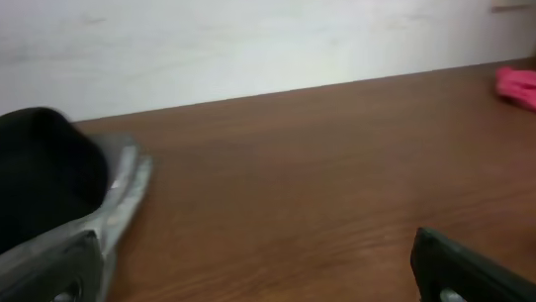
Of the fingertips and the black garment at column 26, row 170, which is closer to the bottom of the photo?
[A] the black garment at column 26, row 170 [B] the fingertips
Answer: [B]
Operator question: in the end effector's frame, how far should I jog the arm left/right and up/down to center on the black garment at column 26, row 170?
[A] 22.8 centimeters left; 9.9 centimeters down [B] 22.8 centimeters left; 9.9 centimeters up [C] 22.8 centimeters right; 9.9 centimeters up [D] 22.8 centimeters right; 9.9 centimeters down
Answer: [A]
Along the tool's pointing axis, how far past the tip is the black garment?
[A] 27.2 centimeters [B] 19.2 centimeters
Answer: [B]
